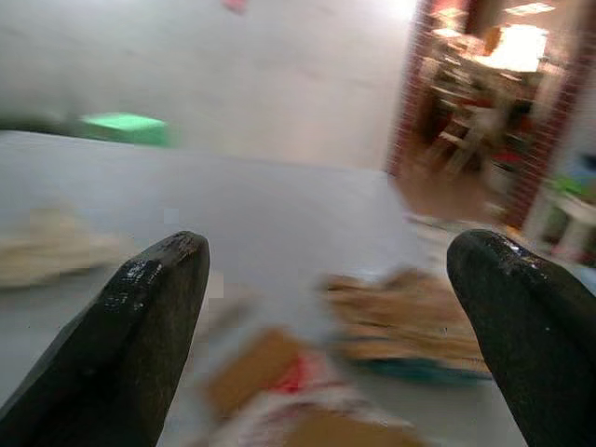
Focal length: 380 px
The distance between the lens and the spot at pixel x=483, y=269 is 3.3 inches.
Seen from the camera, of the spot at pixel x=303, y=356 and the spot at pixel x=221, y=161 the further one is the spot at pixel x=221, y=161.
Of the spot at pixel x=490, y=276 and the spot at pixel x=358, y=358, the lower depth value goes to the spot at pixel x=490, y=276.
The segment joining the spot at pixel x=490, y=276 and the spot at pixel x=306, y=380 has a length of 7.9 inches.
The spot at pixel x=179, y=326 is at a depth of 3.0 inches.
